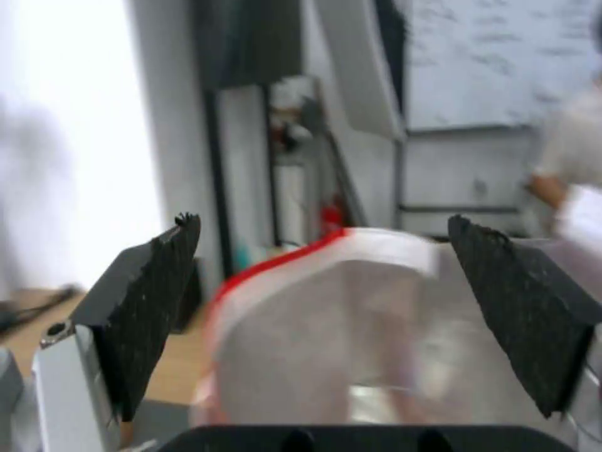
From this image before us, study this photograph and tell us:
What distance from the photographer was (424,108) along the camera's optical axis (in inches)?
100.90

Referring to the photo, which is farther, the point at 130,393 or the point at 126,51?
the point at 126,51

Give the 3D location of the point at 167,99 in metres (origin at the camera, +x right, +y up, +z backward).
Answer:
(-0.333, 0.243, -0.750)

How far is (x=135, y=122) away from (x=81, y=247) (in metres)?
0.34

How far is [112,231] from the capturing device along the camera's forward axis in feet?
2.60

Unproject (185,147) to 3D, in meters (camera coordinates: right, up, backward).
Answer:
(-0.317, 0.168, -0.829)

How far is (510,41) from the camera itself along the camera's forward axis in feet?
7.70

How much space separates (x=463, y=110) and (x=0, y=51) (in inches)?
109.04

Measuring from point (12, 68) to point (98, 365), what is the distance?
3.133ft

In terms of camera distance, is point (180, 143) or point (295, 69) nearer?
point (180, 143)

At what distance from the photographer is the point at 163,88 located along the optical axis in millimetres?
734

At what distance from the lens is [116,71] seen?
0.66 m

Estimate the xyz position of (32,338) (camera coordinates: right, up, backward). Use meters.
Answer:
(-0.646, -0.194, -0.725)

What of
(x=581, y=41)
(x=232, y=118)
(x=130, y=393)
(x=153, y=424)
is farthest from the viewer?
(x=581, y=41)

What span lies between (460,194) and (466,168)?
0.621 ft

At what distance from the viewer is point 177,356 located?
650mm

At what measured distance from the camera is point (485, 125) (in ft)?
8.25

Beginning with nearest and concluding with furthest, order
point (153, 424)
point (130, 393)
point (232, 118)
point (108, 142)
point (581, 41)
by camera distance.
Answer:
point (130, 393)
point (153, 424)
point (108, 142)
point (232, 118)
point (581, 41)

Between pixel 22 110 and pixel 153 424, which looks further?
pixel 22 110

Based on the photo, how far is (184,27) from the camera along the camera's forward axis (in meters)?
0.80

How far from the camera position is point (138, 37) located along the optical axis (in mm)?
652

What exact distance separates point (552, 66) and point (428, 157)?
1028mm

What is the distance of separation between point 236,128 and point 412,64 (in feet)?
6.41
